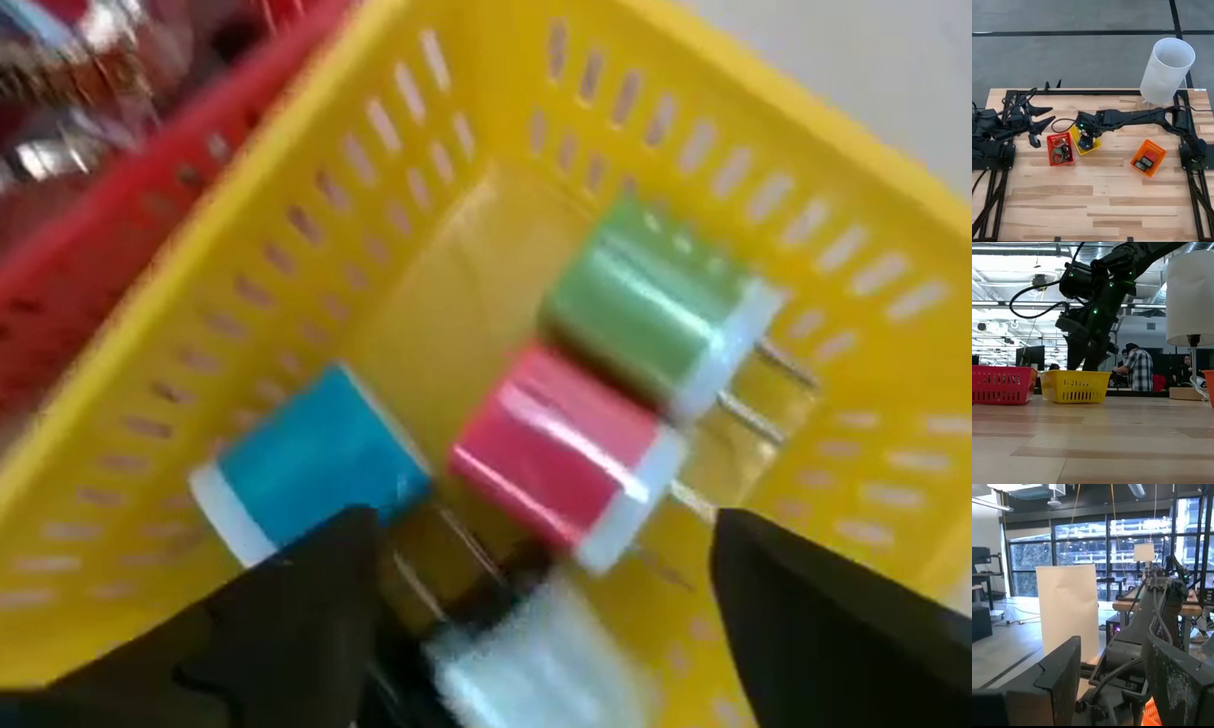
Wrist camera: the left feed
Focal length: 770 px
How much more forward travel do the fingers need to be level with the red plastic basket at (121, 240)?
0.029 metres

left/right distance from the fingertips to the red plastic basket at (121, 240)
left 0.067 metres

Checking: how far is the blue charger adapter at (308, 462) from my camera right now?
0.122 metres

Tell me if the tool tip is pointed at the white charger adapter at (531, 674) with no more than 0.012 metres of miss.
no

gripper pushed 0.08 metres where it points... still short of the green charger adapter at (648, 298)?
no

